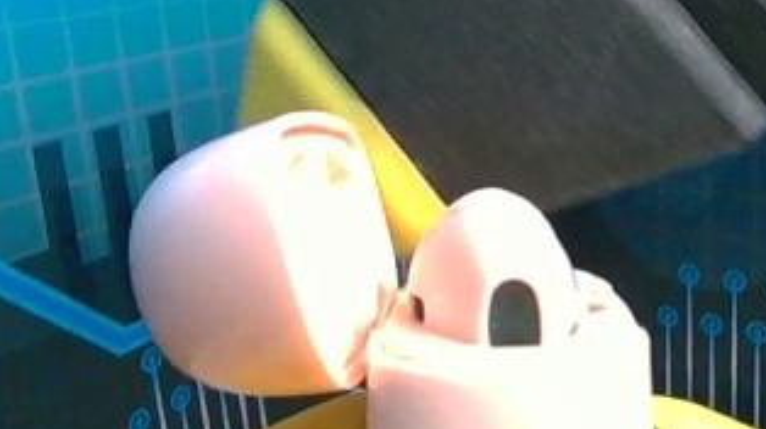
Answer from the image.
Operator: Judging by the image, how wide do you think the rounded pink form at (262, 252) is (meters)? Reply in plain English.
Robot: To fit around the rounded pink form at (262, 252), the fingers should spread 0.021 meters.
